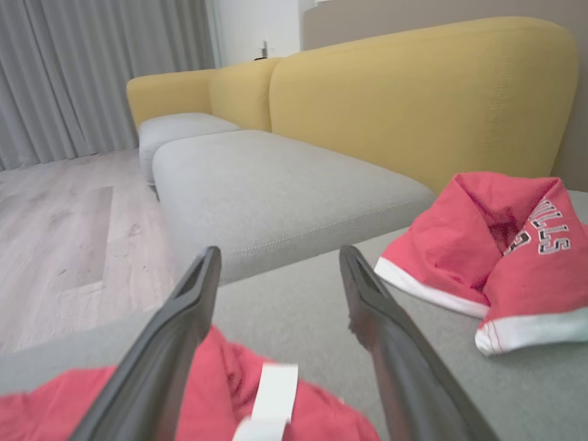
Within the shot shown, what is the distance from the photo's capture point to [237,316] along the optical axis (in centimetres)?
29.4

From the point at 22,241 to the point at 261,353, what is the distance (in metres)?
1.610

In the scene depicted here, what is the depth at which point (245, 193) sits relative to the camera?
2.122 ft

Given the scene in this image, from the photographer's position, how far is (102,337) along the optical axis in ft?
0.934

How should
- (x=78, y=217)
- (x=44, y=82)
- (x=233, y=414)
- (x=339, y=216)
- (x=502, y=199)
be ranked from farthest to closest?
(x=44, y=82), (x=78, y=217), (x=339, y=216), (x=502, y=199), (x=233, y=414)

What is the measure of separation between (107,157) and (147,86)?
2.657 ft

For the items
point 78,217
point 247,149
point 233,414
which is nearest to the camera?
point 233,414

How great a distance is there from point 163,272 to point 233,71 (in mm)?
1413

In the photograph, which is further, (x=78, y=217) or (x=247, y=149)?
(x=78, y=217)

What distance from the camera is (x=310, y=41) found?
1.617 meters

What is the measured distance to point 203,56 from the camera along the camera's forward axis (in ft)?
10.304

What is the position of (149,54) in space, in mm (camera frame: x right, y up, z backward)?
(-1417, 1633, -2895)

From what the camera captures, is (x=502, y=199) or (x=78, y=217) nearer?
(x=502, y=199)

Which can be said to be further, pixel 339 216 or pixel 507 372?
pixel 339 216

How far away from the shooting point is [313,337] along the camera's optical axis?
260 mm

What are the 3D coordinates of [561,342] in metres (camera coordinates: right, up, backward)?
(0.215, -0.098, -0.236)

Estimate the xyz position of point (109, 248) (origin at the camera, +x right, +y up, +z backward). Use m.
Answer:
(-0.758, -0.117, -1.183)

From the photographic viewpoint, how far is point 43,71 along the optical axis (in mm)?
2529

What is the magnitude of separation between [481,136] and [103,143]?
10.954 ft

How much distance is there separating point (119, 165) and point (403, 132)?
7.849 ft

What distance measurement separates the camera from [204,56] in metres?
3.146

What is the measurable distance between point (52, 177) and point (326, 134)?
2334 mm

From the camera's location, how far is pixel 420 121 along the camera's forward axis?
74.4 cm
